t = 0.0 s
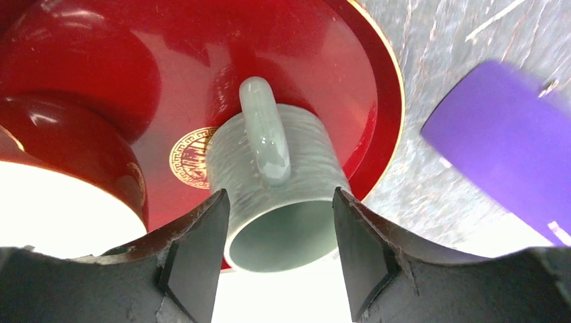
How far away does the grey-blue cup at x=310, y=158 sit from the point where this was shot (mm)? 182mm from the camera.
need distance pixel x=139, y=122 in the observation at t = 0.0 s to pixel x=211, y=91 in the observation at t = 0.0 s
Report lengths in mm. Looks like 55mm.
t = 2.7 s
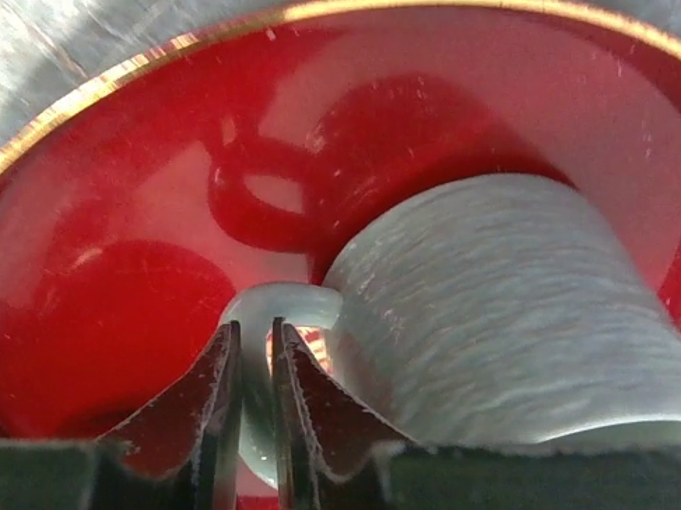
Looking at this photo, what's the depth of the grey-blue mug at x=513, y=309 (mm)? It's about 156mm away.
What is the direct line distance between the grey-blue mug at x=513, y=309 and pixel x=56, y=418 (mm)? My estimate is 181mm.
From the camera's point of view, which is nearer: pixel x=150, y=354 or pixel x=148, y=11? Pixel x=148, y=11 is closer to the camera.
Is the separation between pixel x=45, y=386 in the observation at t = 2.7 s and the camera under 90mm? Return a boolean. False
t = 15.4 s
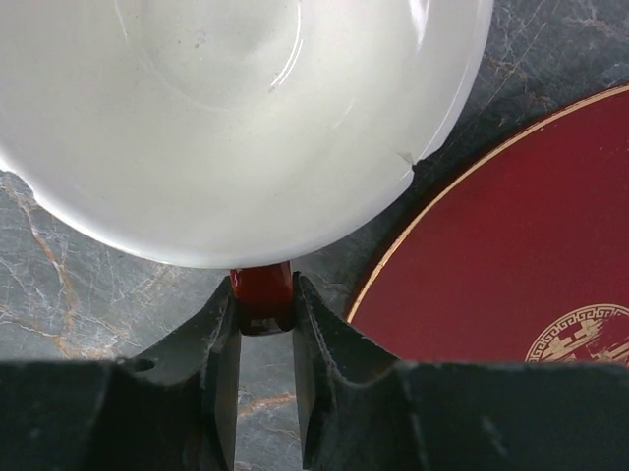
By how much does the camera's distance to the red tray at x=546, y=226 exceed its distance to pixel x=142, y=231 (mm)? I'd say 120mm.
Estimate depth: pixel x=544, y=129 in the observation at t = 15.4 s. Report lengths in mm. I'd say 194mm.
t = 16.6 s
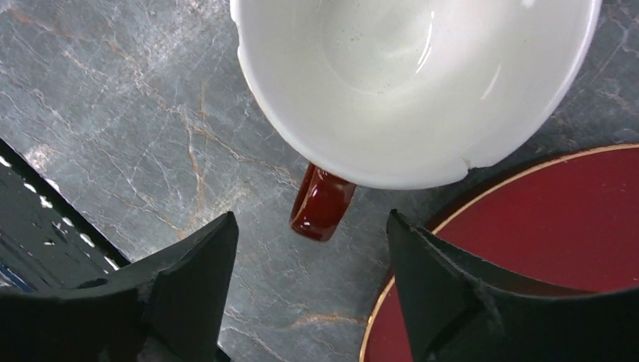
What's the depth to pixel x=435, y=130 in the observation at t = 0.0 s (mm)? Approximately 263mm.
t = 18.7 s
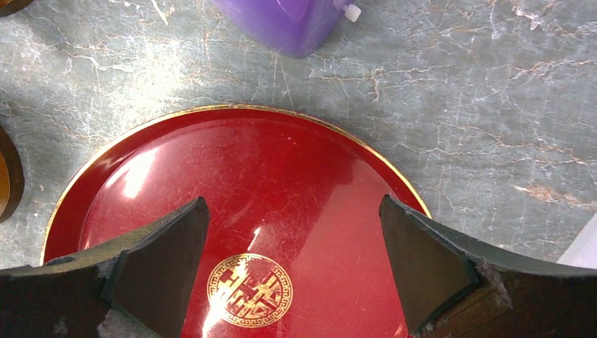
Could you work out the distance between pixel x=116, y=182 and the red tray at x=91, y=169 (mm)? Somewhere around 25mm.
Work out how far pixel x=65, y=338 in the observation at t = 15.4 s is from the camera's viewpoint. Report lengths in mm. 198mm from the camera.
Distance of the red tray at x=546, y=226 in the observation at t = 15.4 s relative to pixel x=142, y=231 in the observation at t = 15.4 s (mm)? I get 193mm.
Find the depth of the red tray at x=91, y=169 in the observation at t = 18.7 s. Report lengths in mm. I'd estimate 200mm.
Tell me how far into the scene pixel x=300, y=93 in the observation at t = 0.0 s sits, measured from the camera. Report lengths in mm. Looks like 214mm.
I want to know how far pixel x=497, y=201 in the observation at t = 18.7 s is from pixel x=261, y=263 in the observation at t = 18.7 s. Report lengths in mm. Straight line: 190mm.
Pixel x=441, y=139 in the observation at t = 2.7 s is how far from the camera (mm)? Estimated at 182mm.
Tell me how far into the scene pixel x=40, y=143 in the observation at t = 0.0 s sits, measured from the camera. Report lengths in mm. That's 125mm.
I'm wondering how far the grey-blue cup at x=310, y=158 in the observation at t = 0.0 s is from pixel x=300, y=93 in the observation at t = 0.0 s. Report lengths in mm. Roughly 57mm.
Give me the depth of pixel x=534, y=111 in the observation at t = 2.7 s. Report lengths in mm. Looks like 182mm.
